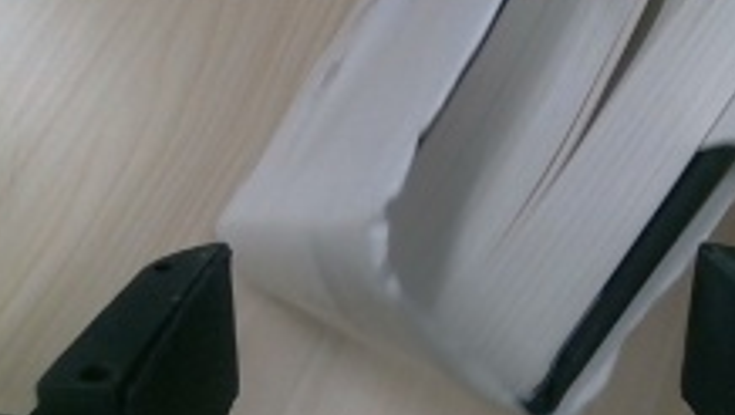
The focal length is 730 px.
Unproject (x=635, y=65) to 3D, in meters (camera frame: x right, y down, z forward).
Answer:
(0.052, -0.028, 0.142)

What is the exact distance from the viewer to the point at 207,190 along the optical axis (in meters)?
0.324

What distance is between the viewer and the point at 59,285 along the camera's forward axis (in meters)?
0.318

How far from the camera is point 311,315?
290 mm

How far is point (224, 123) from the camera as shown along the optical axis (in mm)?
338

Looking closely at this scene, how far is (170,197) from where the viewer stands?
32.7 cm

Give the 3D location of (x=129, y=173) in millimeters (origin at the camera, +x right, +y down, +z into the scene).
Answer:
(-107, -15, 335)

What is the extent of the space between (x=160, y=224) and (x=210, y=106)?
61 millimetres

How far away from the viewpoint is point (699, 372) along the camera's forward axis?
97 mm

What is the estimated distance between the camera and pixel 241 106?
340 mm

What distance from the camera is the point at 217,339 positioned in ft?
0.307

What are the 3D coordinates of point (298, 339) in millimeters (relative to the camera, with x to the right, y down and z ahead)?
(-27, 52, 288)

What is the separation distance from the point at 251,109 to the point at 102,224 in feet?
0.273

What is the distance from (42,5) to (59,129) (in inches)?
3.19

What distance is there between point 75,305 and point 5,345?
0.111 ft

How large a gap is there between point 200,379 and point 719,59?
0.114 m

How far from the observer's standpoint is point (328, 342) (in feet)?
0.934
